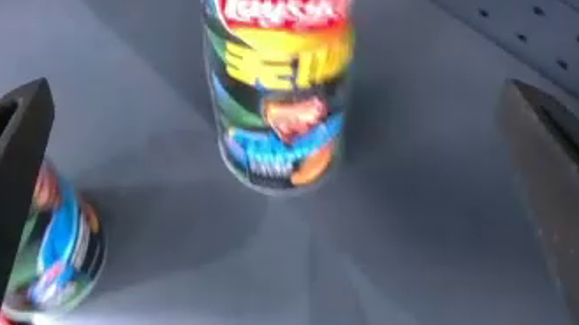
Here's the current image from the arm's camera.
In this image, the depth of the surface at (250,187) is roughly 12.2 in.
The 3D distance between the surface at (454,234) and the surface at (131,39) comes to 8.5 in.
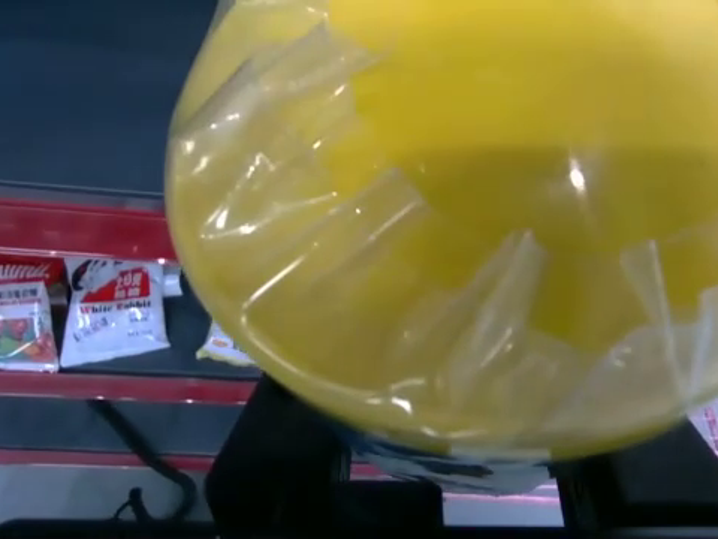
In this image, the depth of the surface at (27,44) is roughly 15.5 in.
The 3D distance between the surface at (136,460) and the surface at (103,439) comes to 3.2 in.
